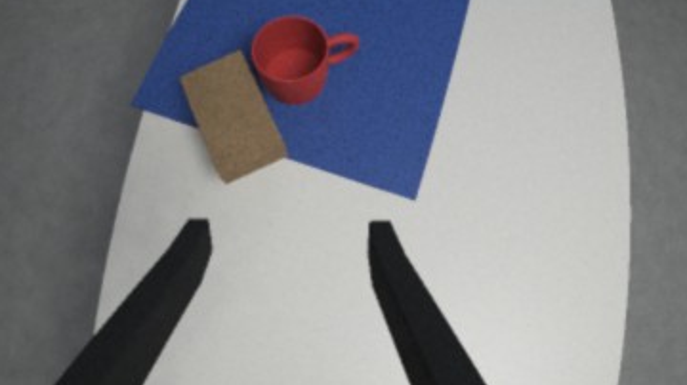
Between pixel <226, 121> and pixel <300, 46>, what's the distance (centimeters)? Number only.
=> 12
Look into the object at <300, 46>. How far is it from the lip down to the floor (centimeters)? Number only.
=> 6
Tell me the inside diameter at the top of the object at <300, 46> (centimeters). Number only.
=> 7
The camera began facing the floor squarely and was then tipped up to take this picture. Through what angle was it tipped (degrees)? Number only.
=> 13
